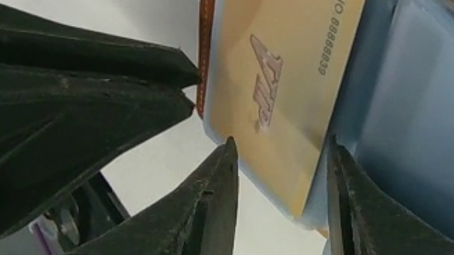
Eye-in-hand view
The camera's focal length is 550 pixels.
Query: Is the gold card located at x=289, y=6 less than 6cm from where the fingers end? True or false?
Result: true
